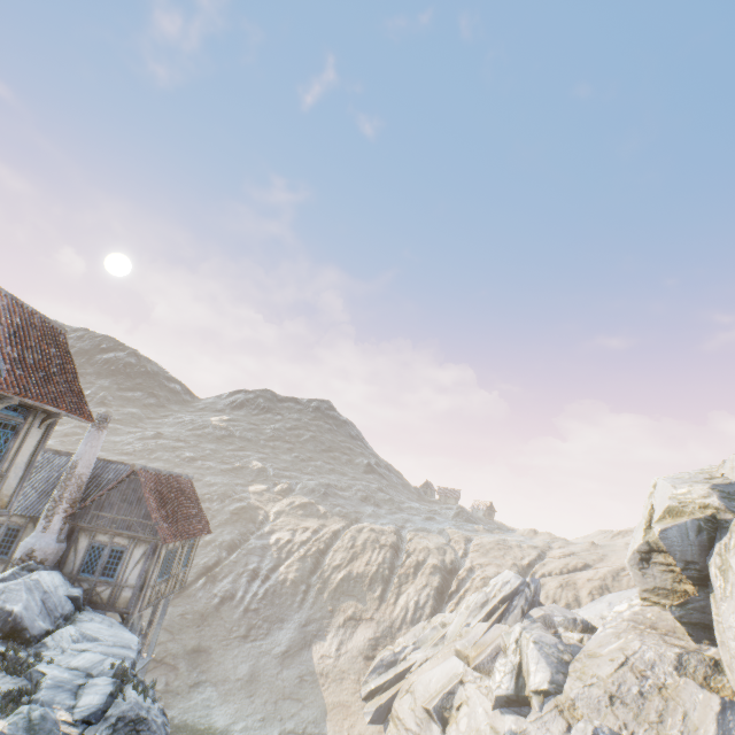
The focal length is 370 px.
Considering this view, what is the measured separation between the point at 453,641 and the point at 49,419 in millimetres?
33817

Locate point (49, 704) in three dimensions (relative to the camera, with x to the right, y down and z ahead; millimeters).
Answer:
(-7621, 8090, 8820)

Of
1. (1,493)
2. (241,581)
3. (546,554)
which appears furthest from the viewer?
(546,554)

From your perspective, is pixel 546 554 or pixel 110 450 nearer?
pixel 546 554

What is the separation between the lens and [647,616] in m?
23.3

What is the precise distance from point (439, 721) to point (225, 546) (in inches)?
1257

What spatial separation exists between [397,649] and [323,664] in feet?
22.3

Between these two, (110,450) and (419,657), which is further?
(110,450)

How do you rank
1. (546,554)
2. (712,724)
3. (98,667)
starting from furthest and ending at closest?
1. (546,554)
2. (712,724)
3. (98,667)

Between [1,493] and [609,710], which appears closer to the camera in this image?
[1,493]

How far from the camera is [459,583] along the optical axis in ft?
144

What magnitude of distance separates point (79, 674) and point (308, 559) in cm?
3999

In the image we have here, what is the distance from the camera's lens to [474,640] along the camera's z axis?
29.5m

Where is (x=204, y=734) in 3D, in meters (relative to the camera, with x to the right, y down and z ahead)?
(-10.76, 24.31, 24.34)

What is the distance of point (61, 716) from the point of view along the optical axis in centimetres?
852

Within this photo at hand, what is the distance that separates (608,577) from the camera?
41.8 m

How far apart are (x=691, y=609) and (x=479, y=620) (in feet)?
52.0

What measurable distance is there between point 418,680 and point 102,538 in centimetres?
2564

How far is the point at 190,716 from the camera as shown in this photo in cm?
2553

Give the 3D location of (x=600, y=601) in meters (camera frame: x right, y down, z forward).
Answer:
(21.61, 21.72, 34.16)

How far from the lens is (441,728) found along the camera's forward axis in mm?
23781

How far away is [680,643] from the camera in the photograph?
20234 millimetres

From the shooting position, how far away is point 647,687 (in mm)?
19078
